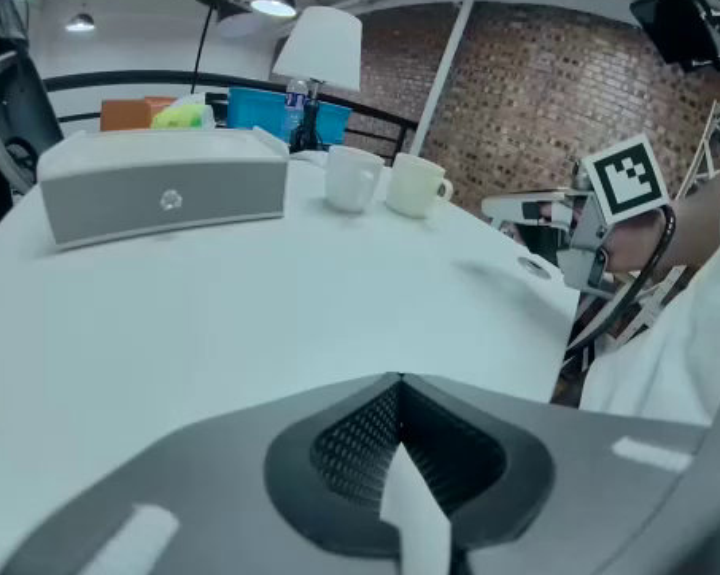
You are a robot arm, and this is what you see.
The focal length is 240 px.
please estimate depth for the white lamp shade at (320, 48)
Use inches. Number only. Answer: 14.4
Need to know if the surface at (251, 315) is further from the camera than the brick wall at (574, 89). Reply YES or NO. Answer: NO
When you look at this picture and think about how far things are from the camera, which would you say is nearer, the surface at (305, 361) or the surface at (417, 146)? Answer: surface at (305, 361)
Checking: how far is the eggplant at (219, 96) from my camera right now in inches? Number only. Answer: no eggplant in view
